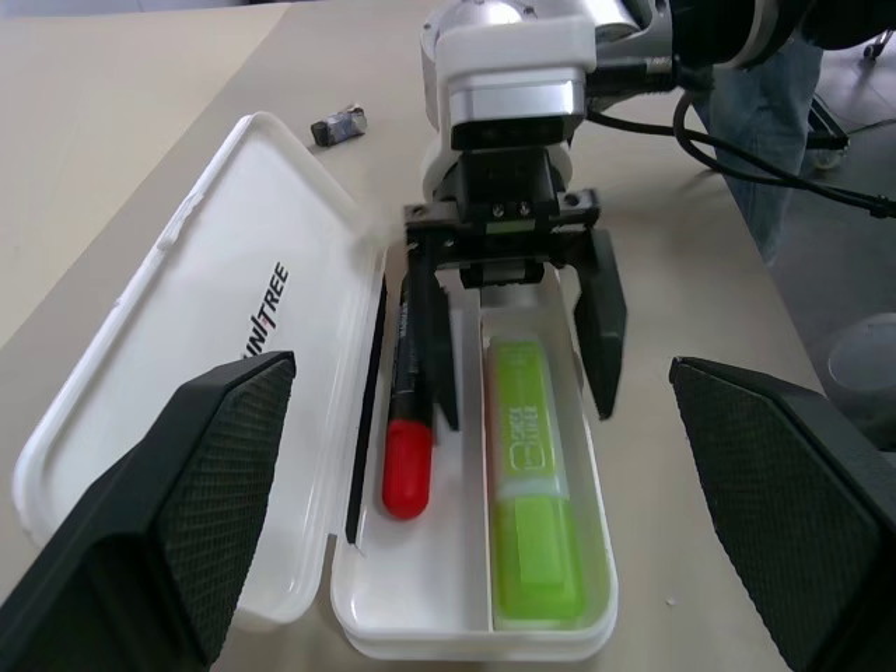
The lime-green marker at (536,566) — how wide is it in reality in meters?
0.025
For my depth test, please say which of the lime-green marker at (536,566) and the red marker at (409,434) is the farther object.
red marker
